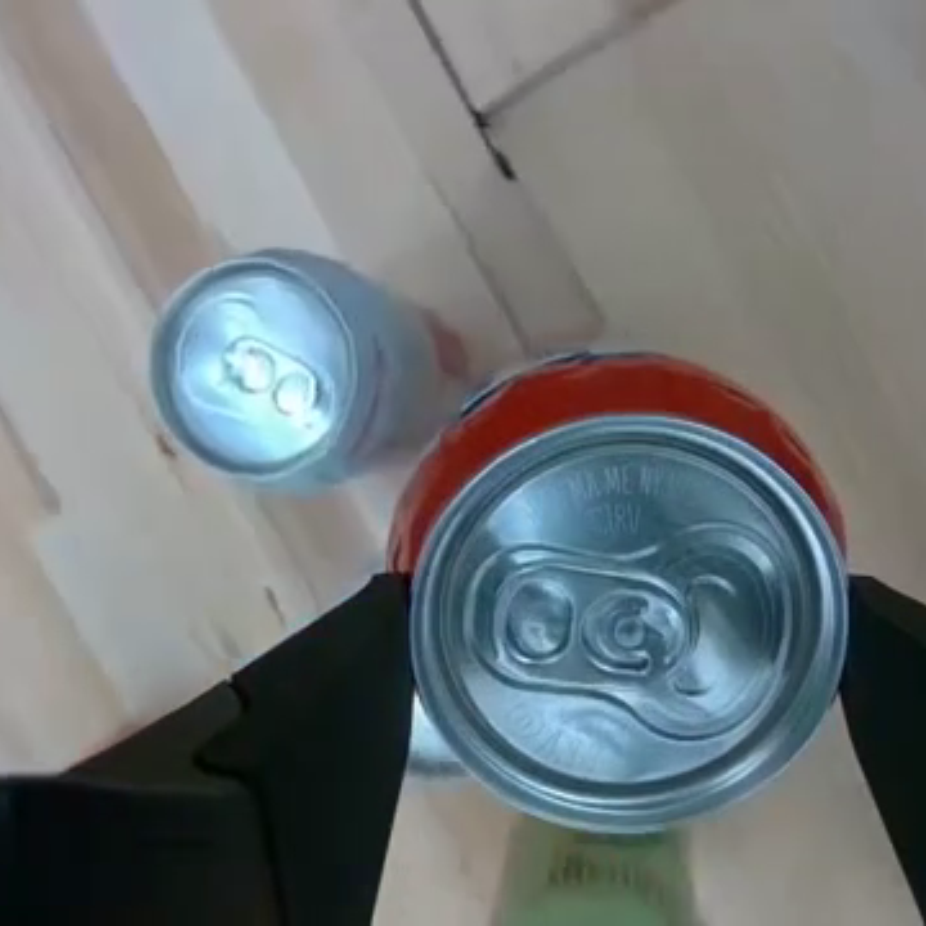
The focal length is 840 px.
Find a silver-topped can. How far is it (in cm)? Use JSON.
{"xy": [304, 371], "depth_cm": 22.0}
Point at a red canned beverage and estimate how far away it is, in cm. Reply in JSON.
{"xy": [621, 549], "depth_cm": 10.7}
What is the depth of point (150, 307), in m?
0.352
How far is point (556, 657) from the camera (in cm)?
10.9
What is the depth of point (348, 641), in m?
0.085
